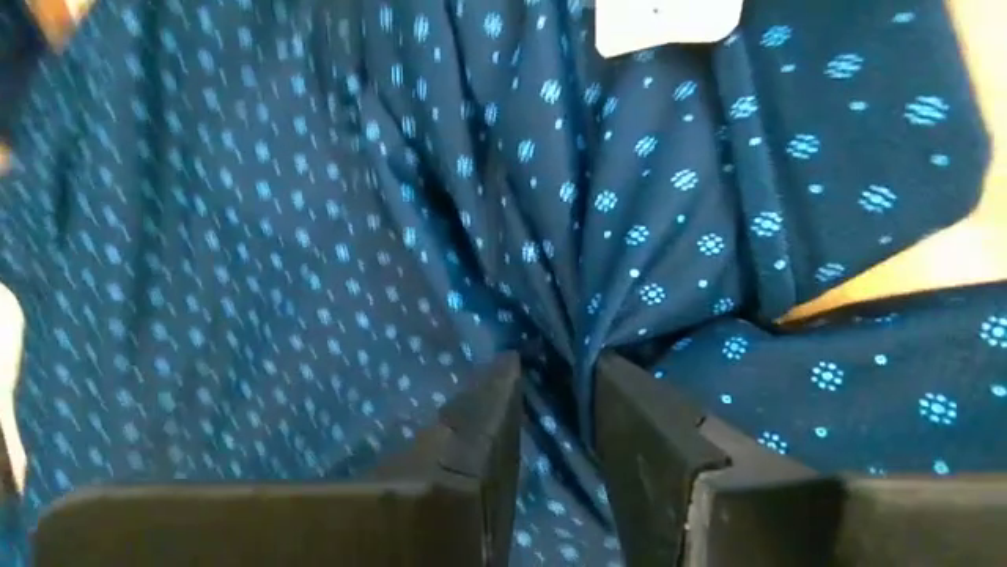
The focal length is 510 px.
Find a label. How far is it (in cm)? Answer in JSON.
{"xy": [661, 24], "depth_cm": 11.9}
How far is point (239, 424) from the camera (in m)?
0.227
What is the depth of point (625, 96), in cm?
12.4
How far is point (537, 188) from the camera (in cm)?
13.4
